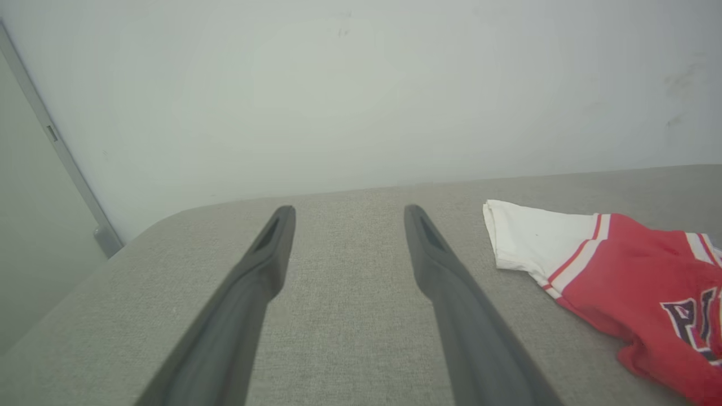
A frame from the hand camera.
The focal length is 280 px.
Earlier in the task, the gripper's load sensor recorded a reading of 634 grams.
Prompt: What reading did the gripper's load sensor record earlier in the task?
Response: 634 grams

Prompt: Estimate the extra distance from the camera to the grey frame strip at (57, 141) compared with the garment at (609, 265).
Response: The gap is 40.3 cm.

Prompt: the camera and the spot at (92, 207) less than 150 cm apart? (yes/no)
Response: yes

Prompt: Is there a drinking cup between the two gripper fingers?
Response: No, there is not.

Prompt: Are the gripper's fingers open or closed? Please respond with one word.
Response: Open

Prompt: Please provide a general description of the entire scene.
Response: Two dark gripper fingers extend over a grey, fabric-like surface. A piece of clothing lies towards the right edge and is only partly in view. A plain pale wall stands behind the surface, and a pale panel with a grey strip along its edge is at the left.

